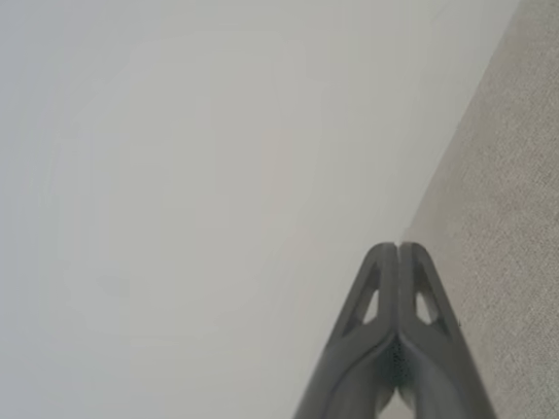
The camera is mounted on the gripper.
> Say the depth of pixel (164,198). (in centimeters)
Approx. 68.7cm.
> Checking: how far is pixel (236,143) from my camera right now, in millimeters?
Approx. 639mm.
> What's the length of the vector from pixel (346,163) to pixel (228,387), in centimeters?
Approx. 46.4cm.
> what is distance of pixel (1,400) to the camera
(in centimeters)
Approx. 92.6cm.
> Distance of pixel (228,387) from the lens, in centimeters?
Approx. 90.0cm.
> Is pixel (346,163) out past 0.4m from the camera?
Yep.
